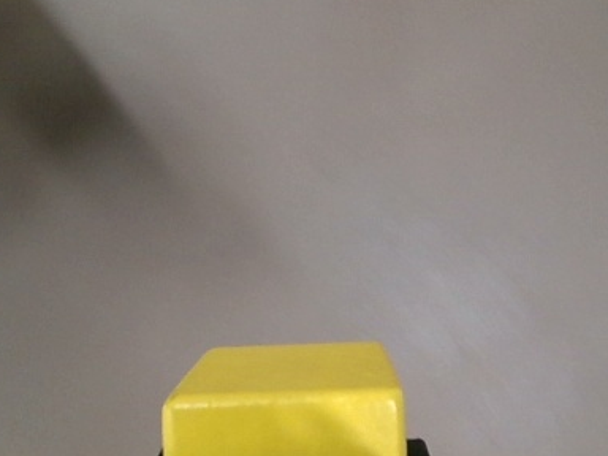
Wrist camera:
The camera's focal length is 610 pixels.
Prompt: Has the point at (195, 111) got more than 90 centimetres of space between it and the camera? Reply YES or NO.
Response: NO.

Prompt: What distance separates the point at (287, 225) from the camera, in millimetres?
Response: Maybe 463 millimetres.

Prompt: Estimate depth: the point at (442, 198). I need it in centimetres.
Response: The depth is 46.5 centimetres.

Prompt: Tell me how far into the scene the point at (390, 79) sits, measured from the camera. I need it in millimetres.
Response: 458 millimetres.

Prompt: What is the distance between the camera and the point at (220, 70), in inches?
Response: Its depth is about 17.9 inches.

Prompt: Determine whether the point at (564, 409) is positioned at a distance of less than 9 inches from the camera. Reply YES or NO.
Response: NO.

